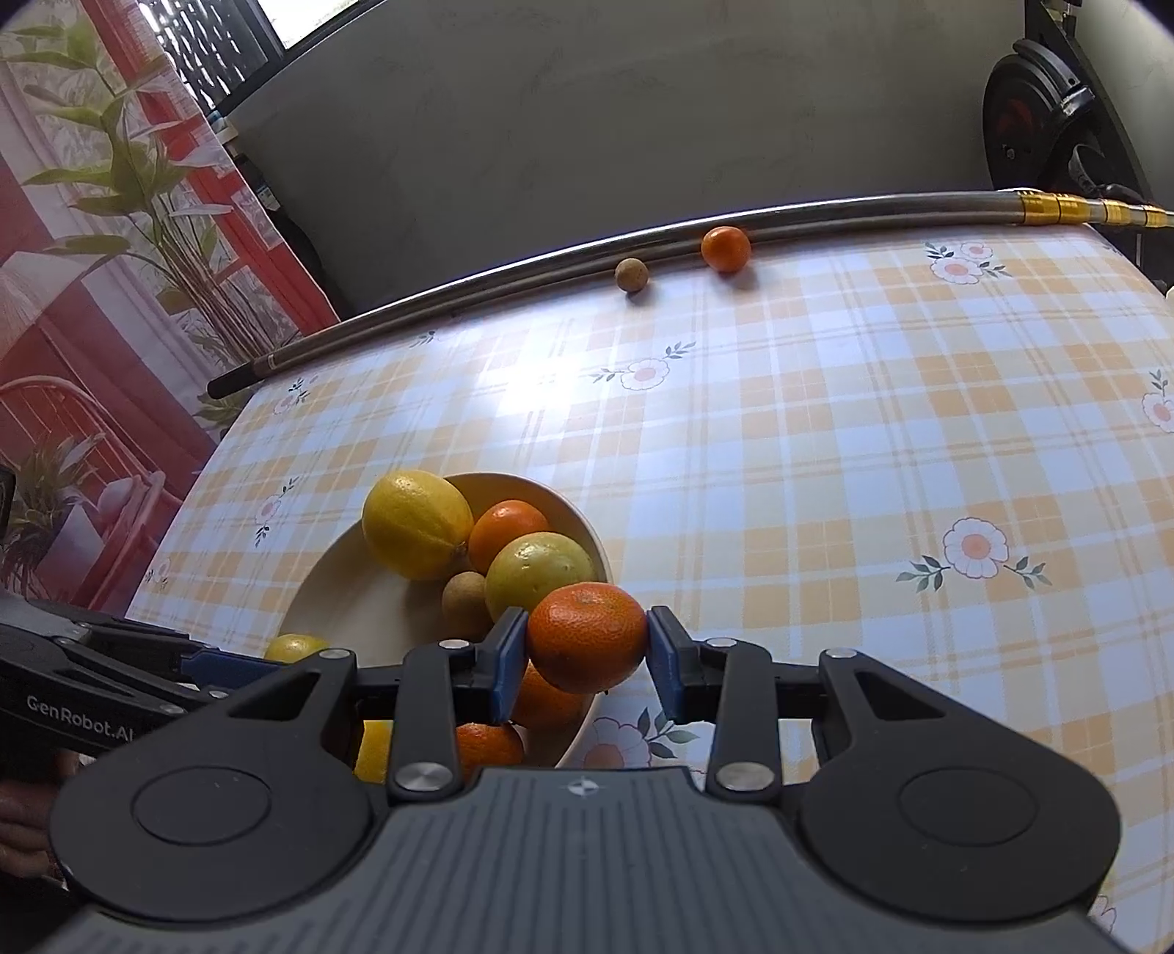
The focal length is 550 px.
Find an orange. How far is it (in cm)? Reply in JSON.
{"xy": [588, 630], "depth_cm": 13.0}
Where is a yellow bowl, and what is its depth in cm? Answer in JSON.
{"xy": [348, 601], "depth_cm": 29.2}
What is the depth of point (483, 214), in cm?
141.9
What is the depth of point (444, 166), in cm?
131.1
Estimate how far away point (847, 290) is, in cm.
32.4
